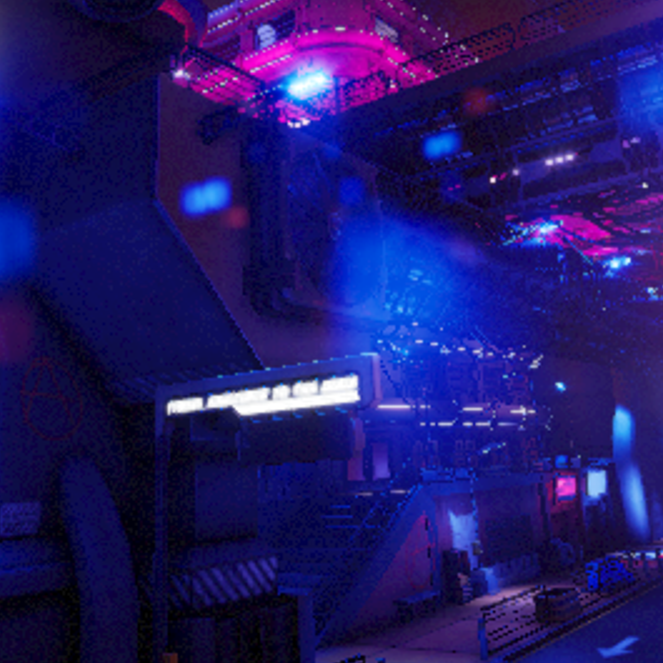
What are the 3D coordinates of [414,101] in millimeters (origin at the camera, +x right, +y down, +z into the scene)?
(3174, -8947, 29528)

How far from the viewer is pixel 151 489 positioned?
20409 millimetres

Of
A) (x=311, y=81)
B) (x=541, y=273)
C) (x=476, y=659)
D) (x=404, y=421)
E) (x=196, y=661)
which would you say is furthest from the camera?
(x=404, y=421)

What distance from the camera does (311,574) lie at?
33.9 m

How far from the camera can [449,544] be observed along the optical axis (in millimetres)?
37486

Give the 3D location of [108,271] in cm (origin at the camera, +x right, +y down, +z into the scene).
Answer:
(-482, -145, 1748)

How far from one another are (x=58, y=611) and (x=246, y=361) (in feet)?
21.1

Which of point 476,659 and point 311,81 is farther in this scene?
point 476,659

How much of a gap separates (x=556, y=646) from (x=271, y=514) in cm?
1398

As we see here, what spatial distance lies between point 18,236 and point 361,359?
8.99 meters

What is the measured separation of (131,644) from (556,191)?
19704 mm

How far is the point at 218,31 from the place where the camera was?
54.4 meters

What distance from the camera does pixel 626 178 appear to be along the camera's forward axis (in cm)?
2646

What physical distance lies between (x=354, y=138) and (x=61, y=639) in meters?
21.1

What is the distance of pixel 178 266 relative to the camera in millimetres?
16517

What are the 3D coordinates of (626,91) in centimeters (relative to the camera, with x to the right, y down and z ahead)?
(1038, -852, 2685)

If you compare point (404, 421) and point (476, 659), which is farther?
point (404, 421)

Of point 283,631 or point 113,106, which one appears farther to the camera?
point 283,631

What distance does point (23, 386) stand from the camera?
1851cm

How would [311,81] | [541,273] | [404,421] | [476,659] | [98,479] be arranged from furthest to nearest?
[404,421], [541,273], [476,659], [98,479], [311,81]

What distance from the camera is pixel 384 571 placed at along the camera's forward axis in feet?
107

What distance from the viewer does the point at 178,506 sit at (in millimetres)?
19805

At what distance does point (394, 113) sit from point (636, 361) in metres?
25.8
